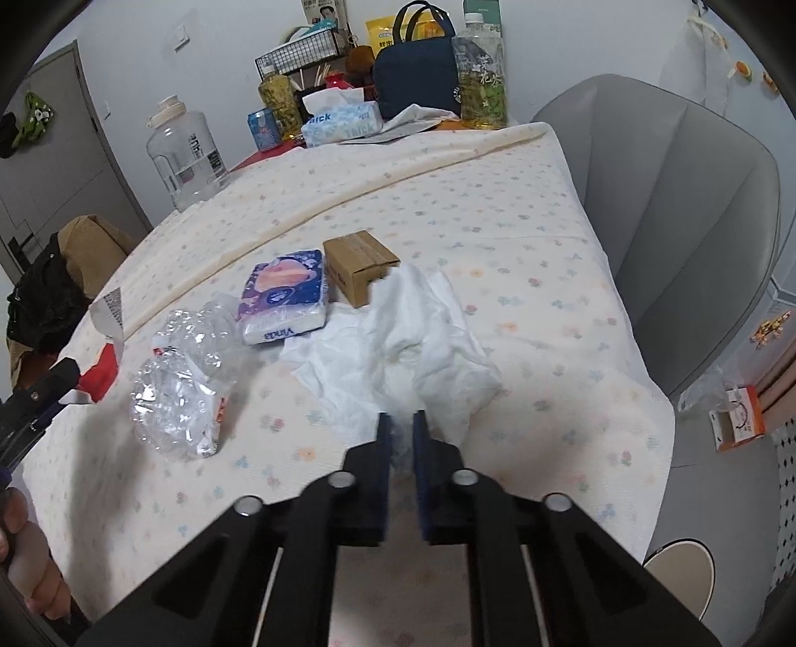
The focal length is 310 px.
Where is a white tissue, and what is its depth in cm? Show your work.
Location: (404, 353)
Opposite edges: (326, 414), (469, 331)
Size in pixels = √((469 - 326)² + (414 - 331)²) = 165 px
Physical size ≈ 7.7 cm
Depth = focal length × physical size / size in pixels = 310 × 7.7 / 165 = 14.5 cm
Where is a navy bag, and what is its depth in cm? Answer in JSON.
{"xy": [435, 86], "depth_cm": 42.9}
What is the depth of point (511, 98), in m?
0.639
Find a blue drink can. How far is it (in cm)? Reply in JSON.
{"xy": [263, 127], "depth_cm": 53.3}
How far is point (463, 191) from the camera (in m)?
0.268
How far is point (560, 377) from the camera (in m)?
0.136
